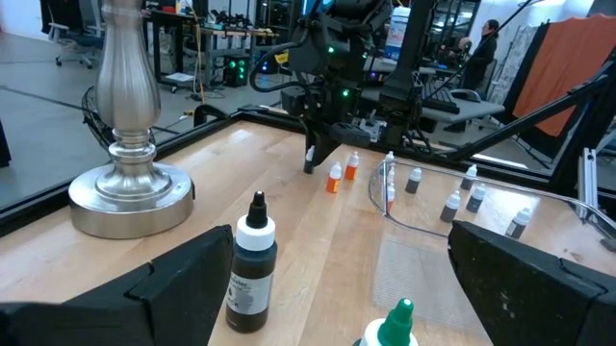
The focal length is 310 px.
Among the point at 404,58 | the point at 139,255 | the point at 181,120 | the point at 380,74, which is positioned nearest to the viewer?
the point at 139,255

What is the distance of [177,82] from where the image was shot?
355.8cm

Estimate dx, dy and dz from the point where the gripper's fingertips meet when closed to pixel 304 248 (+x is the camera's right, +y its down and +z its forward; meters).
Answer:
(-0.017, 0.064, 0.249)

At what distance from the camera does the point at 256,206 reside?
0.705 ft

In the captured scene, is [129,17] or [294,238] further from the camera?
[294,238]

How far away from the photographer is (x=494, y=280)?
8.2 centimetres

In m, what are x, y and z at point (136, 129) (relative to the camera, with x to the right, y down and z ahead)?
(-0.180, -0.048, 0.320)

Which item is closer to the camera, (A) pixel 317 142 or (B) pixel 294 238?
(B) pixel 294 238

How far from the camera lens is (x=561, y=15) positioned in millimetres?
3881

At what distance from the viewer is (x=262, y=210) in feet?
0.714

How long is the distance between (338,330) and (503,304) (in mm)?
214

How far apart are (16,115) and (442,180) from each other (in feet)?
10.657

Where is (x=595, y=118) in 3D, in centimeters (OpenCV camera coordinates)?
(54.6, -11.0, 59.1)

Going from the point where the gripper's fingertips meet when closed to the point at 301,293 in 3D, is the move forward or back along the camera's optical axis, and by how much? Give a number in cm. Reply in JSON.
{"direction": "forward", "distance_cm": 18.7}

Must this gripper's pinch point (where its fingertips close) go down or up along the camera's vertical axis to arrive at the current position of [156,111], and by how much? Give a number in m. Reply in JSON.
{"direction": "up", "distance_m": 0.088}

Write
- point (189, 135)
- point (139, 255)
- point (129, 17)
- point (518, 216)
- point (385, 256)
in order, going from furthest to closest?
point (189, 135)
point (518, 216)
point (385, 256)
point (139, 255)
point (129, 17)

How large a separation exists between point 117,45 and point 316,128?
28.8 centimetres

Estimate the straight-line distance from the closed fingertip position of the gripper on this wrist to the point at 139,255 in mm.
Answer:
273

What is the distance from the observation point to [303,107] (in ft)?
1.496

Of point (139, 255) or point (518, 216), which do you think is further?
point (518, 216)

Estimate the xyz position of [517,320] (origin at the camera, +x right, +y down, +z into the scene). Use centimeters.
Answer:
(5.0, 3.5, 7.5)

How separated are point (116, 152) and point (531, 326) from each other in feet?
1.209

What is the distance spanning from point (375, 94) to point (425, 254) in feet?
2.291

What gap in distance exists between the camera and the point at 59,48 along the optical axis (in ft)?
13.983

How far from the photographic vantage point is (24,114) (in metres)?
2.520

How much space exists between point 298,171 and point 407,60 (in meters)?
0.333

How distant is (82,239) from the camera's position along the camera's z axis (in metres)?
0.312
